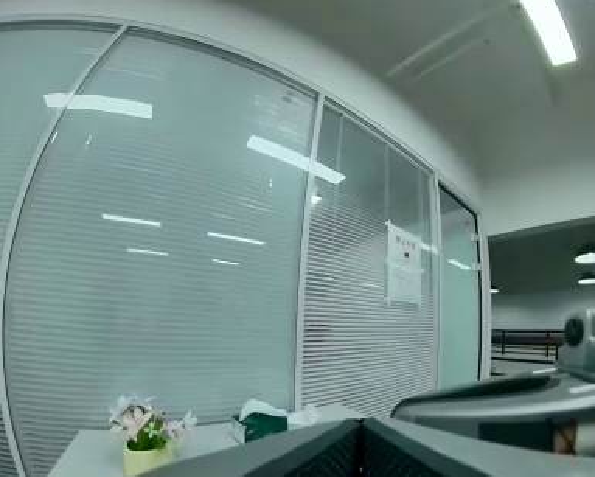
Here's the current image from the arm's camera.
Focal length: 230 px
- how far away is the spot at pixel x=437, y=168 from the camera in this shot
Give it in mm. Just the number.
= 1702
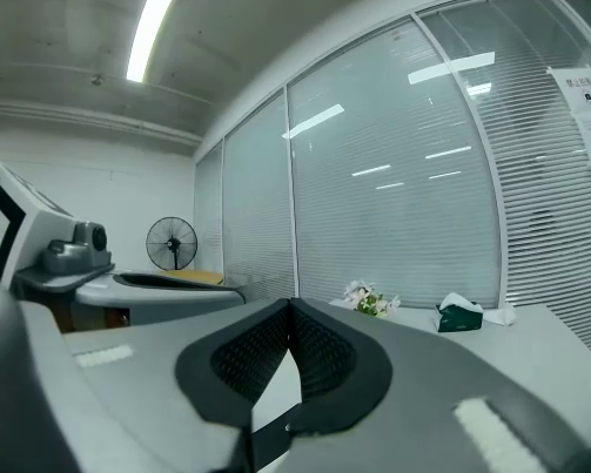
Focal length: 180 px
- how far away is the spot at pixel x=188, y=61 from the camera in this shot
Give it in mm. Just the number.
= 1555
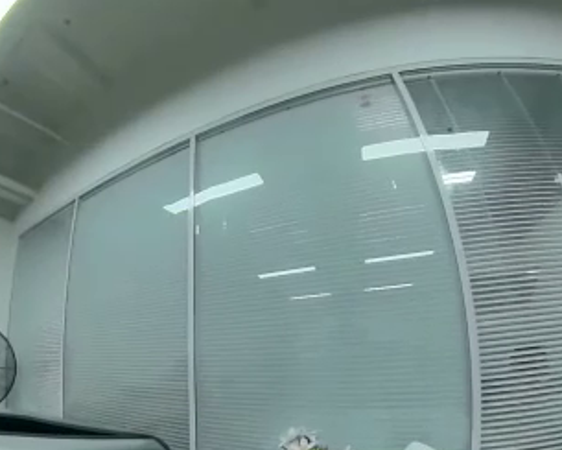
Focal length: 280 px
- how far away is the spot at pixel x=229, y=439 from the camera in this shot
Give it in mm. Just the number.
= 850
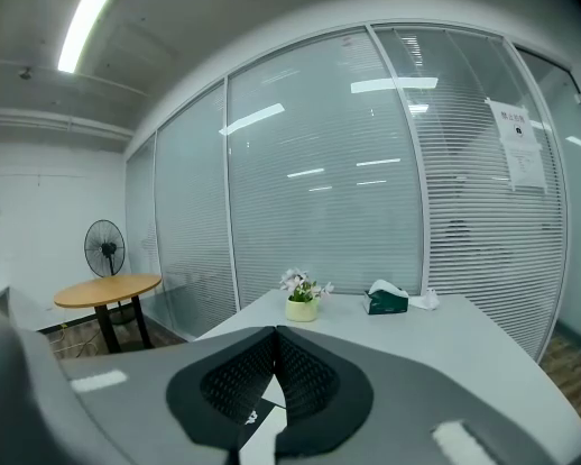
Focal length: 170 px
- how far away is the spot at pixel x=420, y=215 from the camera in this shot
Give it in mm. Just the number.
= 663
